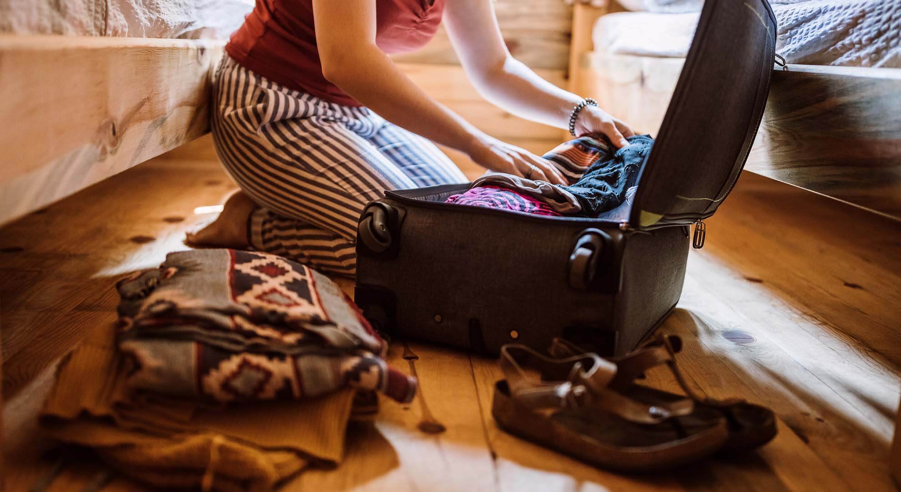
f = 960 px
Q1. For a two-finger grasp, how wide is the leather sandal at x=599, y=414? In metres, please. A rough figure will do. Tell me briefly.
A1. Just about 0.1 m.

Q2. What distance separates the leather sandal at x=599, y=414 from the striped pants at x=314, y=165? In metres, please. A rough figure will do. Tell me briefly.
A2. Estimated: 0.7 m.

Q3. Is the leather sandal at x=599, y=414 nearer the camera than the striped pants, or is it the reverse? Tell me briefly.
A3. The leather sandal sits closer.

